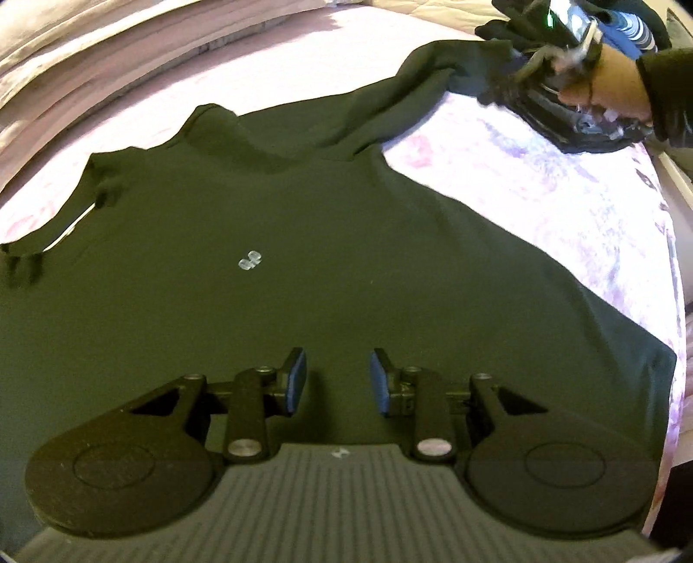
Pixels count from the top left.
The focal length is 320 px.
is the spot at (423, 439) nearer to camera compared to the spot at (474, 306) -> Yep.
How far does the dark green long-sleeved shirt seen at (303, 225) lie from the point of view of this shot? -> 9.3 in.
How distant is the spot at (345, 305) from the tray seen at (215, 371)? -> I don't see the tray anywhere in the frame.
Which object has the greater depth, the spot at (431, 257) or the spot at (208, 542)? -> The spot at (431, 257).
